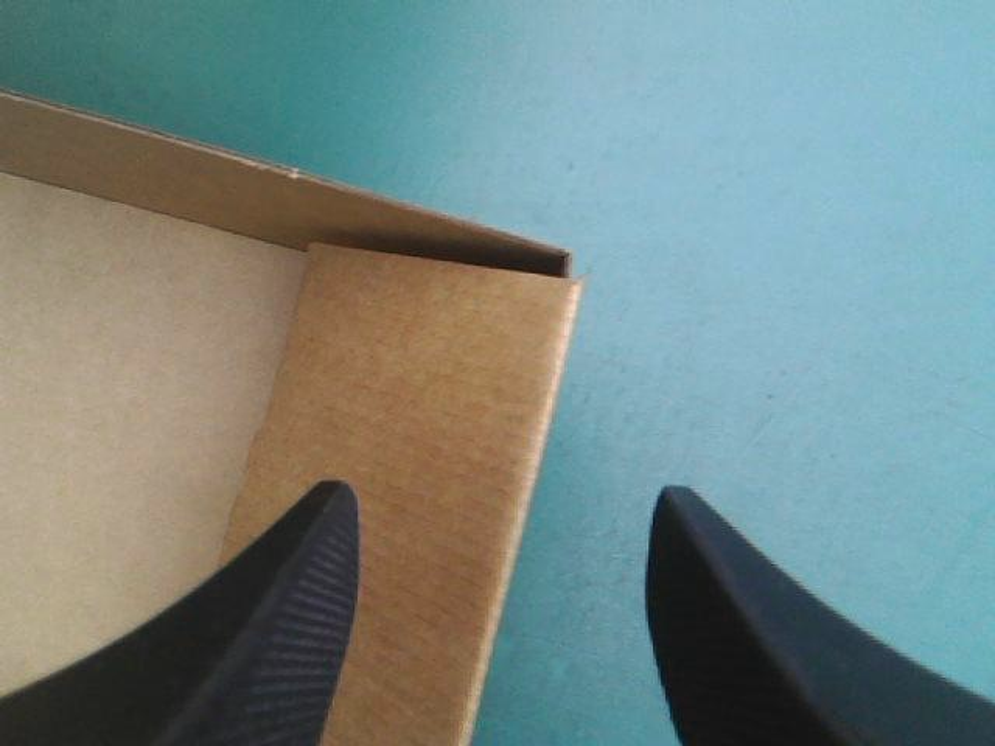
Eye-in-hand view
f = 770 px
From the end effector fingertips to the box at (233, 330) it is 7.2 inches.
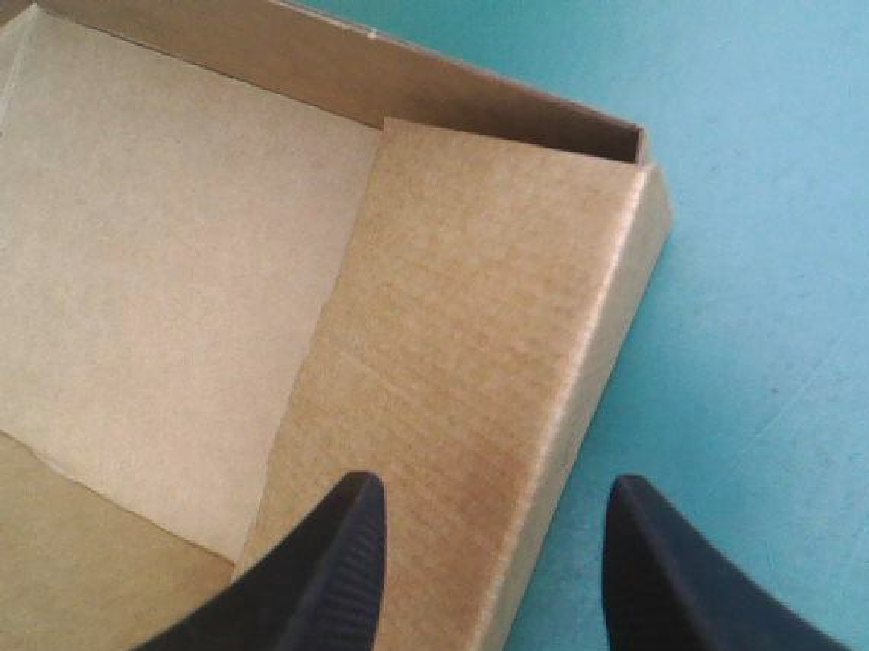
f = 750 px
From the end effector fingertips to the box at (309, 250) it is 7.4 inches.
